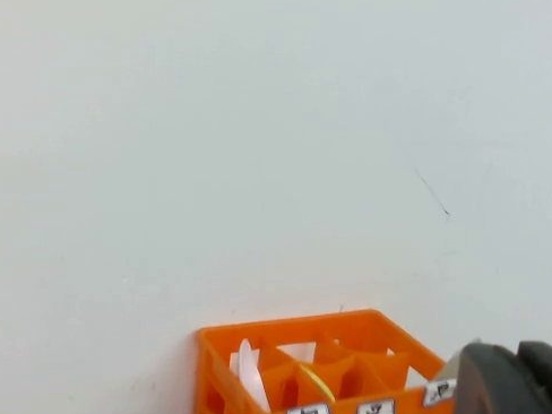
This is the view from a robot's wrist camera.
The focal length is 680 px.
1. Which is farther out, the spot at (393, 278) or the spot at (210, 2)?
the spot at (393, 278)
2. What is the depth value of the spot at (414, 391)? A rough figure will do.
0.59 m
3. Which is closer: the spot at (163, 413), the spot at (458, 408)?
the spot at (458, 408)
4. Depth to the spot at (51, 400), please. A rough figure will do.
0.59 m
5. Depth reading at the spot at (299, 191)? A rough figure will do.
0.64 m
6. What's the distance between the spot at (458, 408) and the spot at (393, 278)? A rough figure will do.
0.61 m
